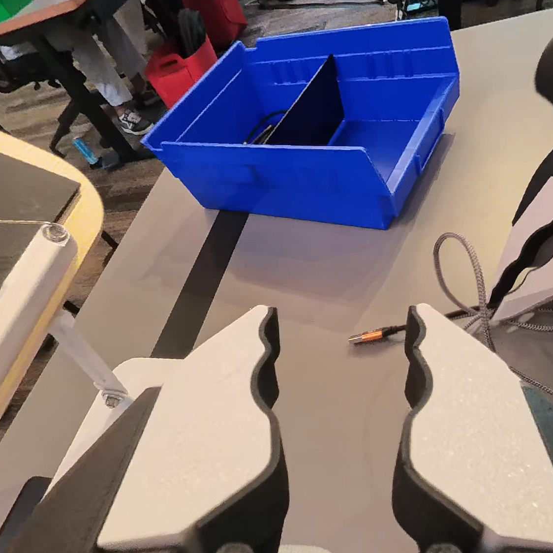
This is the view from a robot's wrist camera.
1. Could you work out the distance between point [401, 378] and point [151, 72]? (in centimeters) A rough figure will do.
Straight line: 278 centimeters.
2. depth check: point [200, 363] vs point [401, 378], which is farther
Point [401, 378] sits farther back.
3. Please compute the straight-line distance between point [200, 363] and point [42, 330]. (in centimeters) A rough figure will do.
About 18 centimeters apart.
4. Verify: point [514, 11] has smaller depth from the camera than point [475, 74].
No.
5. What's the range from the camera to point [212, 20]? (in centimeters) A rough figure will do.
Point [212, 20] sits about 325 centimeters away.
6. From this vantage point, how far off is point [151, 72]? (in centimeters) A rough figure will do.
Around 269 centimeters.
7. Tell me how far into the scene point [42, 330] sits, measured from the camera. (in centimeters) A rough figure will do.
The depth is 25 centimeters.
